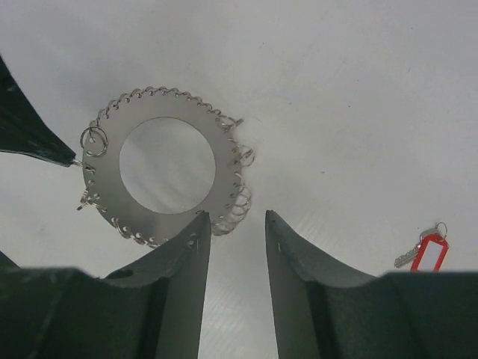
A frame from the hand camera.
- In the camera's view, shifting the gripper which way, right or left, would narrow the sideways gap to the red tag seen at (434, 248)?
= right
- If you push the silver key blade sideways from its left side, as seen from the camera, does it move away from the gripper or toward the gripper?
= away from the gripper
- From the camera's view, is it false that the red tag seen at (434, 248) is to the left of the gripper?
= yes
- Swinging the camera right or left: which one points it more at the silver key blade?
= right
